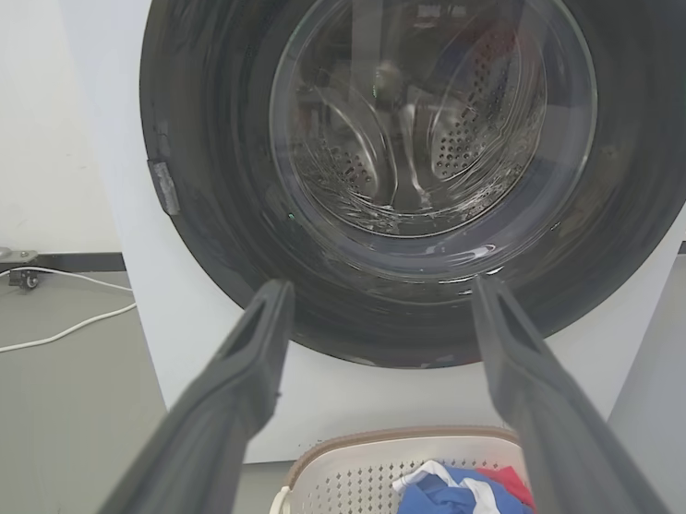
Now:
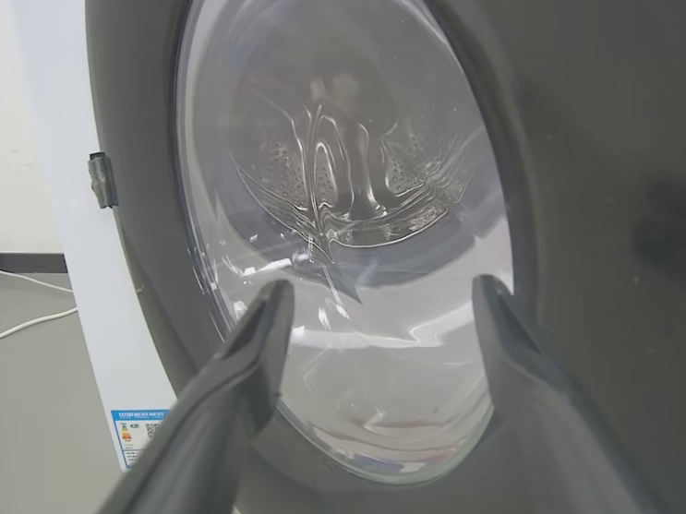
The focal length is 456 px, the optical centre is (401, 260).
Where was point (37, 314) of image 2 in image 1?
[97, 311]
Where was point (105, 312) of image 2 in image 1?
[164, 311]
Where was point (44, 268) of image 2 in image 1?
[102, 267]
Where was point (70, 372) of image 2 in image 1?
[130, 368]
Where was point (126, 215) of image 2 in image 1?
[183, 214]
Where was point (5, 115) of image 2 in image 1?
[56, 119]
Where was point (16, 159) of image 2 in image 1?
[68, 162]
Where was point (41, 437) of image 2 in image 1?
[105, 433]
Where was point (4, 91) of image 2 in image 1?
[54, 96]
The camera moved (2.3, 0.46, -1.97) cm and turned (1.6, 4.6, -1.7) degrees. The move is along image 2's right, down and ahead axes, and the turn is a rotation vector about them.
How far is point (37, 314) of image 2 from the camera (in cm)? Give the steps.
Match in image 1: (97, 311)
Lens distortion: too large to triangulate
Depth by eye ≈ 92.0 cm
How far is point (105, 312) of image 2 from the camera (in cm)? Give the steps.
Match in image 1: (164, 311)
Lens distortion: small
Corrected for the turn = (164, 311) rotated by (-1.6, -4.6, 1.7) degrees = (113, 319)
Shift in x = 113 - 105 = 8 px, too small to triangulate
Depth by eye ≈ 47.9 cm
